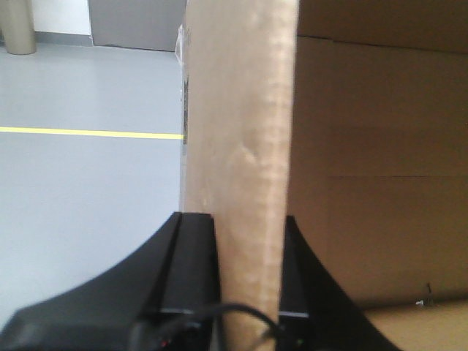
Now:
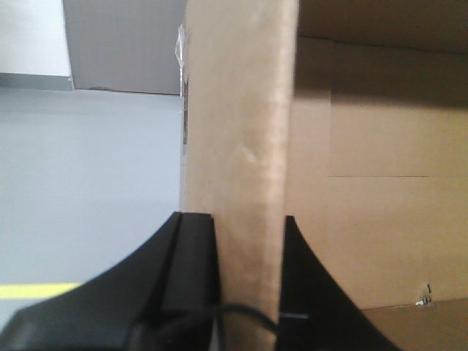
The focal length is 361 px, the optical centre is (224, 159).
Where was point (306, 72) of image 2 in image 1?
[306, 73]
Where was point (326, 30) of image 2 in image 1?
[325, 30]
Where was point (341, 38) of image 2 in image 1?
[341, 38]
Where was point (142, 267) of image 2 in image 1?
on the gripper
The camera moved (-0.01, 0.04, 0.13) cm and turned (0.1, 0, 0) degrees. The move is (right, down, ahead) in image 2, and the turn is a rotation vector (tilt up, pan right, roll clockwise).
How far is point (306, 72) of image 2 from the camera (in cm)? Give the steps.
Match in image 1: (306, 73)
Lens distortion: small
Corrected for the turn = (306, 73) rotated by (-0.1, 0, 0) degrees = (306, 74)
Parallax in y = 74 − 72 = 2 px, too small to triangulate
Depth by eye ≈ 31.8 cm
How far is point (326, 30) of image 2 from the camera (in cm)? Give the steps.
Match in image 1: (325, 30)
Lens distortion: small
Corrected for the turn = (325, 30) rotated by (-0.1, 0, 0) degrees = (325, 31)
Parallax in x = 325 − 326 = -1 px, too small to triangulate
Depth by eye ≈ 31.9 cm
